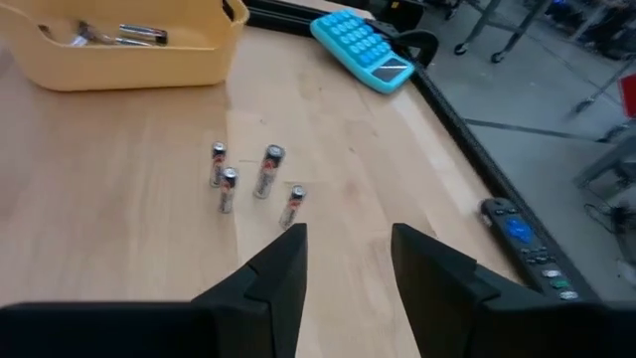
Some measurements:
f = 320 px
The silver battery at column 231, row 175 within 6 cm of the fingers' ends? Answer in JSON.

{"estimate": false}

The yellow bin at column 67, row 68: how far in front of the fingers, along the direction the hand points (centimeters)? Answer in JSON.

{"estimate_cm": 18}

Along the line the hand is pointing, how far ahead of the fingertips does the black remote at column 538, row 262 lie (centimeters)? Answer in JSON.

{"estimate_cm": 16}

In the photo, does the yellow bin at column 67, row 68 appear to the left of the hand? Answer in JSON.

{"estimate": true}

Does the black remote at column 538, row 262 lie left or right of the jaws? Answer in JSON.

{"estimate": "right"}

